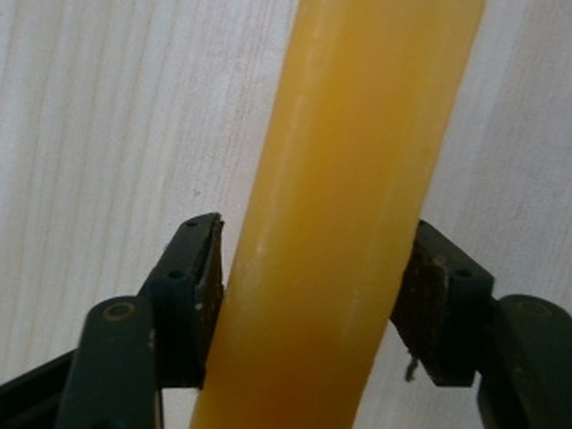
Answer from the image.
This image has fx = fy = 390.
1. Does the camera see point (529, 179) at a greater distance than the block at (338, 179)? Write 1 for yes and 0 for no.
1
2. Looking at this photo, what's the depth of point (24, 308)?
145 mm.
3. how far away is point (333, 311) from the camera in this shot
71 mm.
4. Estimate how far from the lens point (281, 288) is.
71 mm.
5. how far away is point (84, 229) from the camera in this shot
142 mm.
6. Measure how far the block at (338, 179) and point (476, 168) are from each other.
84 mm.
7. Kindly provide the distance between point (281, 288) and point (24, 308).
127 mm.
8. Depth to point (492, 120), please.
131 mm.
